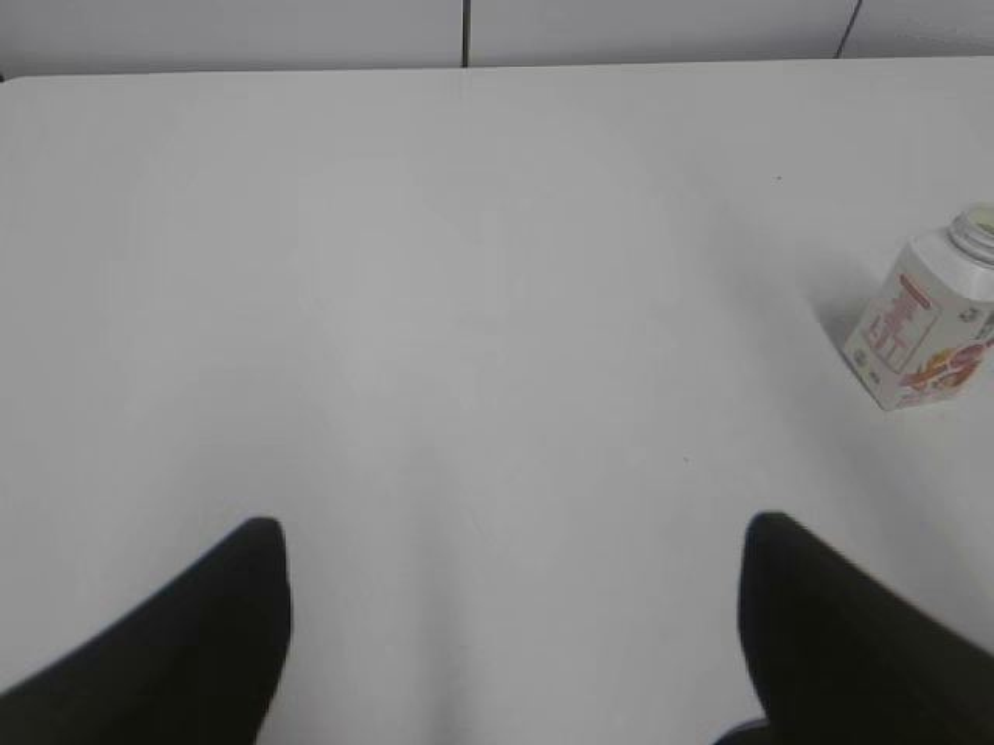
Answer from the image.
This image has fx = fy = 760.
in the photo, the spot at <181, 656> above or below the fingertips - below
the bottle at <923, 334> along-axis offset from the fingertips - 0.220 m
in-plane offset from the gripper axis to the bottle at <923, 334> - 0.183 m right, then 0.040 m down
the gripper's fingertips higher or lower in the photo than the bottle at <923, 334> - lower
